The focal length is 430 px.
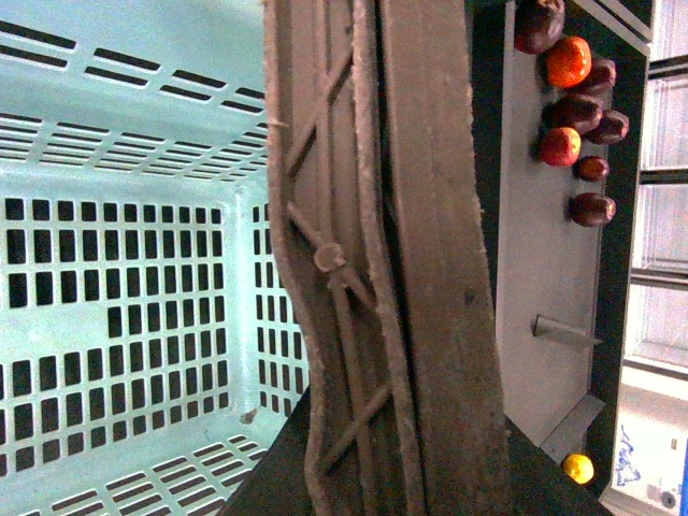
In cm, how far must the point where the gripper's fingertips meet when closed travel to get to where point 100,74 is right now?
15.9

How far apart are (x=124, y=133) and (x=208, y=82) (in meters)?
0.072

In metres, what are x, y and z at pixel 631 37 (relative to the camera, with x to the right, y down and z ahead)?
(0.631, -0.494, 0.932)

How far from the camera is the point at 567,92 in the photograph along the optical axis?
2.882 ft

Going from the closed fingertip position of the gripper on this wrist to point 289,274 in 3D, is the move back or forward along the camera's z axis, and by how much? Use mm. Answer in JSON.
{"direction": "back", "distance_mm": 27}

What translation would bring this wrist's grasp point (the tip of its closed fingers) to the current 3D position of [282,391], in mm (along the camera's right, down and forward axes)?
(-56, 78, 228)

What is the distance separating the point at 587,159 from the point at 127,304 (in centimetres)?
99.7

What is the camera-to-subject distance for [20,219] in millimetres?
257

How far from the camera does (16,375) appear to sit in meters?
0.262

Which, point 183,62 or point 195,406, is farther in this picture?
point 195,406

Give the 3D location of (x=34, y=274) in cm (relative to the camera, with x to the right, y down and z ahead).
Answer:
(-19.3, 0.8, 26.6)

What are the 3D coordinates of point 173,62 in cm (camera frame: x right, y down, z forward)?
(-6.6, -7.8, 16.6)

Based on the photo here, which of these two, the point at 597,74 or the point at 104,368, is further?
the point at 597,74

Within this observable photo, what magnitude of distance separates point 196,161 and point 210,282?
0.333 feet

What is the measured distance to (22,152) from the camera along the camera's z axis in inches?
9.25

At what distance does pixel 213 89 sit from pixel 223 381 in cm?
23.5

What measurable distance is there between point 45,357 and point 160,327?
2.89 inches

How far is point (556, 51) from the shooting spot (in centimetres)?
79.5

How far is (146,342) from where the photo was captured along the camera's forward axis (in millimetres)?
315

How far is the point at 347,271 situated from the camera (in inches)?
2.85

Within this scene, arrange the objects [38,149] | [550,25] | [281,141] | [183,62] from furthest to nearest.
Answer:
[550,25]
[38,149]
[183,62]
[281,141]

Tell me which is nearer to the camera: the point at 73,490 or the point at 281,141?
the point at 281,141

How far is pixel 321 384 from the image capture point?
7.1 centimetres

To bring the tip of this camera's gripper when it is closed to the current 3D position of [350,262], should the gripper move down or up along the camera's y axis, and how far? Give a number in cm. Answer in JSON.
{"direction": "up", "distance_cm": 2.1}

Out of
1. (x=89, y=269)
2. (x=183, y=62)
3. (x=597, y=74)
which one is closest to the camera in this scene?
(x=183, y=62)

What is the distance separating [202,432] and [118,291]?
0.409 ft

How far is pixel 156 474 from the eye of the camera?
0.947ft
